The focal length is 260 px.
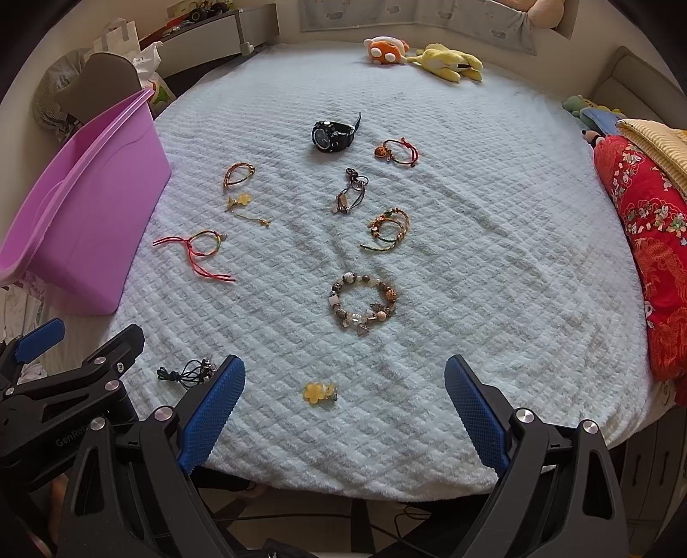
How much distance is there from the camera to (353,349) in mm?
257

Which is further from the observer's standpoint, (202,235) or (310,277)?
(202,235)

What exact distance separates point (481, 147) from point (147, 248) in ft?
2.029

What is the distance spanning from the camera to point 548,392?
0.223 metres

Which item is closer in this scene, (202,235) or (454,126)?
(202,235)

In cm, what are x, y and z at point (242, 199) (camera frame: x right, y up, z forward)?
(-14.8, 13.5, 34.4)

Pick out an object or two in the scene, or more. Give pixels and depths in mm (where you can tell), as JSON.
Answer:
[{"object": "yellow flower charm", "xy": [317, 391], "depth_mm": 236}, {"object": "red patterned quilt", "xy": [648, 241]}, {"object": "beaded bracelet", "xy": [362, 302]}]

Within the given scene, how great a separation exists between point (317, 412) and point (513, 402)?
20.6 centimetres

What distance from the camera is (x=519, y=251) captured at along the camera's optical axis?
0.302 meters

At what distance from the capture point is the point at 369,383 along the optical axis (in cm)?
24.2

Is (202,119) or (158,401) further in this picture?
(202,119)

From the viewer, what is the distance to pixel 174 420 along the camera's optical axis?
68 millimetres

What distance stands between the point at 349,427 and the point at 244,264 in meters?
0.214

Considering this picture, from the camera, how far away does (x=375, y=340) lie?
0.851ft

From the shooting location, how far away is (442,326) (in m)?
0.265

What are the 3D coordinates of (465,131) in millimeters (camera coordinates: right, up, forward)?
(253, 341, 439)

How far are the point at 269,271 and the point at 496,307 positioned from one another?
266 millimetres

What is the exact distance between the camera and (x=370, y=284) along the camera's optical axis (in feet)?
0.941
